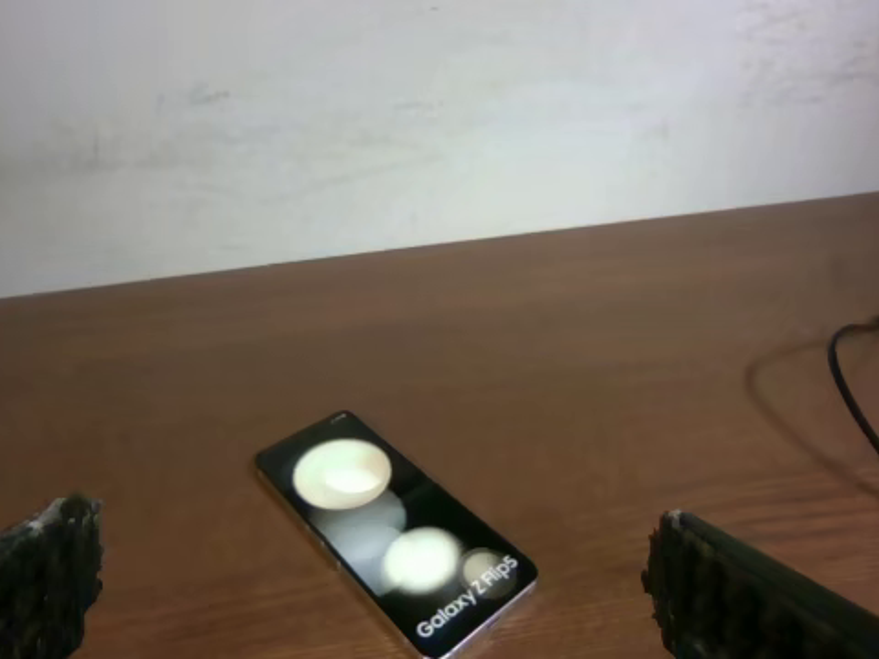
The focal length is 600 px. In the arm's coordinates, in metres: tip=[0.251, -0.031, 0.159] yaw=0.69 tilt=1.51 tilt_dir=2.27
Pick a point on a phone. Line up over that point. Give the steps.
Phone: at (440, 570)
Spot straight below the gripper: below the picture
Gap right in the picture ≈ 0.013 m
Gap up in the picture ≈ 0.126 m
Picture right, in the arm's axes = (cos(yaw), sin(yaw)) = (cos(0.69), sin(0.69)) = (0.771, 0.637)
Picture up, in the arm's axes = (-sin(yaw), cos(yaw)) = (-0.637, 0.771)
Move = gap right × picture right + gap up × picture up = 0.013 × (0.771, 0.637) + 0.126 × (-0.637, 0.771) = (-0.070, 0.105) m
Goal = tip + move = (0.251, -0.031) + (-0.070, 0.105) = (0.181, 0.074) m
Length of the move = √((-0.070)² + 0.105²) = 0.126 m
Lined up to begin with (within 0.02 m)? 0.126 ≥ 0.02, so no
